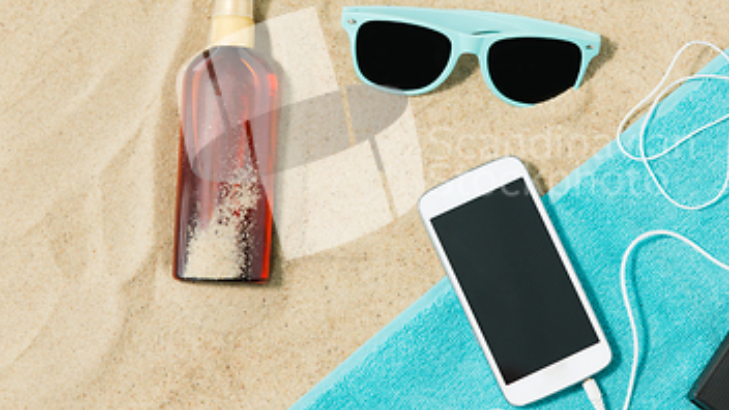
The 3D distance between the teal sunglasses at x=458, y=34 and the sunglasses frame at x=469, y=38 comes to 0.6 cm.
The distance between the lens and the teal sunglasses at x=458, y=34 is 46.2 cm.
The distance between the lens and the sunglasses dark lens at x=400, y=54 is 46.6 cm.
The photo places the sunglasses frame at x=469, y=38 at a depth of 46.1 cm.
The estimated depth of the white smartphone at x=514, y=280 from the camera is 46.2 cm.
